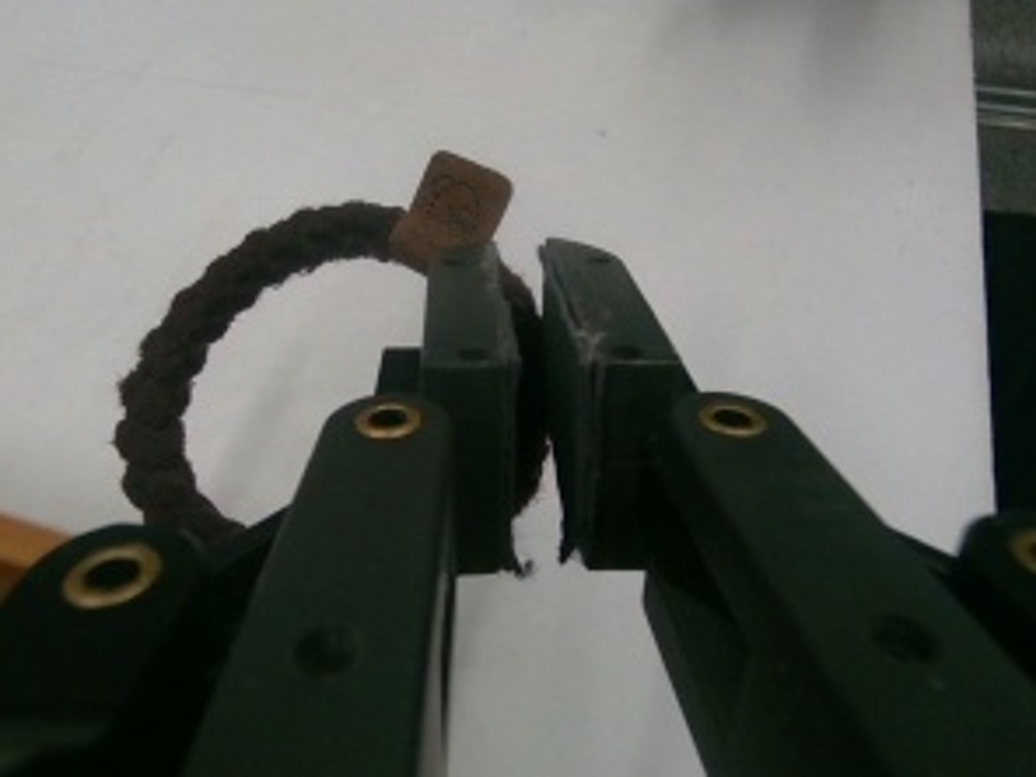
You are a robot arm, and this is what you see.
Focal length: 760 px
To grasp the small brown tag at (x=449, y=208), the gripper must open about 0.012 meters.
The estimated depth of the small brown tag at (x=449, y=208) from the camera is 0.109 meters.
